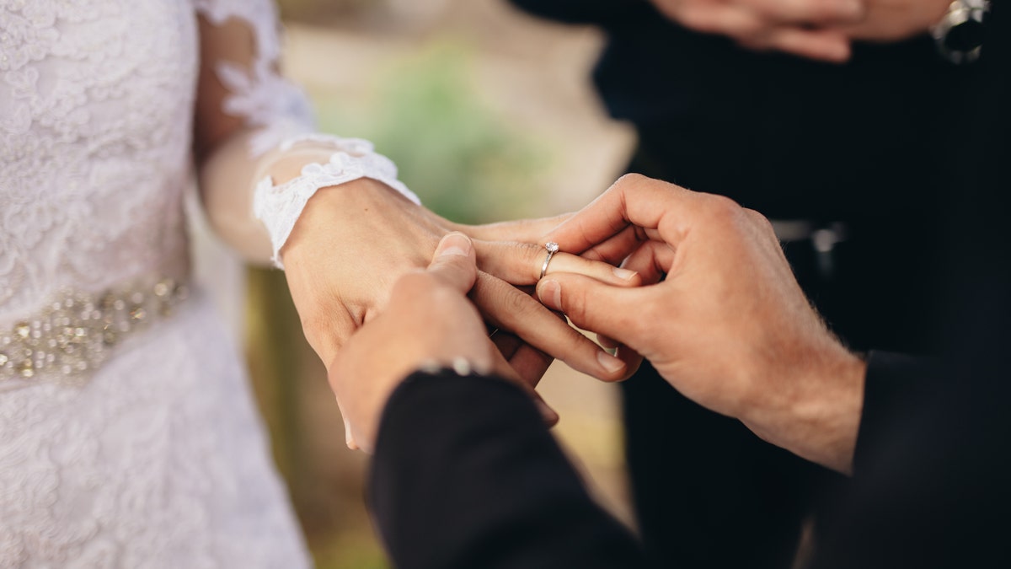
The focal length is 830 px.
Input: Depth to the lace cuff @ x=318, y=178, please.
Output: about 0.379 m
